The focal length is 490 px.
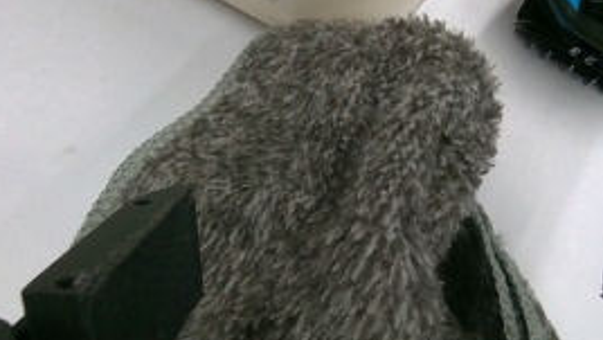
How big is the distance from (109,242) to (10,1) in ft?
0.620

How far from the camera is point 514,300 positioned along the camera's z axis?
5.21 inches

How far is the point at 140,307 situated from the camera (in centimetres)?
7.5

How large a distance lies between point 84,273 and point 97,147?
13.1 centimetres

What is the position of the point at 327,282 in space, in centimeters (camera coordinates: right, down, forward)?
(0.6, 2.3, 10.1)

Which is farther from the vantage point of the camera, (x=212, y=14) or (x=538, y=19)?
(x=212, y=14)

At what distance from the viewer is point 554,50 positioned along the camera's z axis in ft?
0.648

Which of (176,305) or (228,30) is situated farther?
(228,30)

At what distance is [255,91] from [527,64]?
0.125 m

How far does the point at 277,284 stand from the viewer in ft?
0.382

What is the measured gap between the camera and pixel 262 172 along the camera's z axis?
0.460ft

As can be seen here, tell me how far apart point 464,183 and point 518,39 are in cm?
12.0

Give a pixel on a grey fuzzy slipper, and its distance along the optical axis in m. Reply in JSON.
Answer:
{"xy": [367, 210], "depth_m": 0.101}

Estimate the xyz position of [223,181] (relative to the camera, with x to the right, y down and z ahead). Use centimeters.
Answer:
(-2.1, 0.3, 13.9)

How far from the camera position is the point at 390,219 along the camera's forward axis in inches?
3.90

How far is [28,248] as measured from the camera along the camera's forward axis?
0.170 metres

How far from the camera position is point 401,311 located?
92 mm

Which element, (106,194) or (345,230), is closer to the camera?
(345,230)
